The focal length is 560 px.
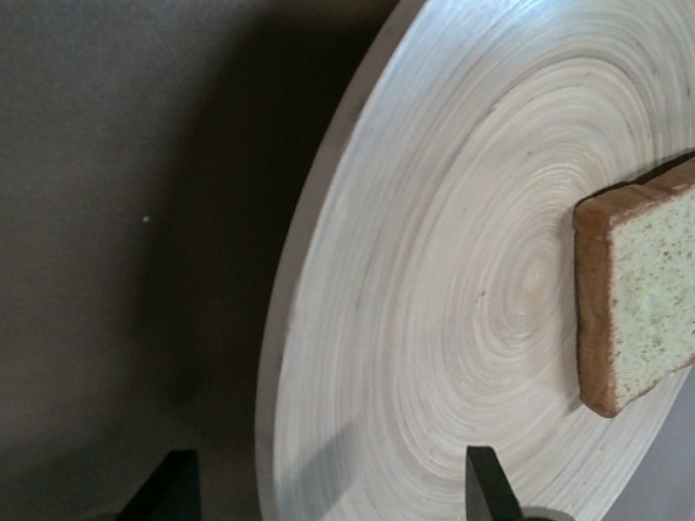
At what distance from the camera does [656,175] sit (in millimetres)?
267

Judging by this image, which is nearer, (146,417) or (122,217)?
(122,217)

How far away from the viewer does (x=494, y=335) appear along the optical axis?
229 mm

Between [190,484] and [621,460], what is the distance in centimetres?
26.1

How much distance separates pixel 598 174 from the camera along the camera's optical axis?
0.24m

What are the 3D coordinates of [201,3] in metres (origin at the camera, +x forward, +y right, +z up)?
(0.125, -0.032, 0.057)

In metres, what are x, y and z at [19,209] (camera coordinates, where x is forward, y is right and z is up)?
(0.116, -0.067, 0.010)

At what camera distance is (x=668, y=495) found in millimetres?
608

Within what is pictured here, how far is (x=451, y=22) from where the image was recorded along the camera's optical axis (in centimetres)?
12.6

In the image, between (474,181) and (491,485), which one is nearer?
(491,485)

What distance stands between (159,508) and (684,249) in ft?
0.80

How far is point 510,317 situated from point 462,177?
81 mm

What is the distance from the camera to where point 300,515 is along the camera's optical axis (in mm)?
143

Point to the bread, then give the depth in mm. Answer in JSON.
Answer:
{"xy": [691, 267], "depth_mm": 261}

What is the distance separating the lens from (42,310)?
4.93 inches

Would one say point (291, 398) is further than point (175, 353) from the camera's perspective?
No

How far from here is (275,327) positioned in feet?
0.40

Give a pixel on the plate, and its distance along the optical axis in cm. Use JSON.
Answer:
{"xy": [452, 310], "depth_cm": 20.3}

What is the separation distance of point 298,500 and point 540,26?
0.496 feet
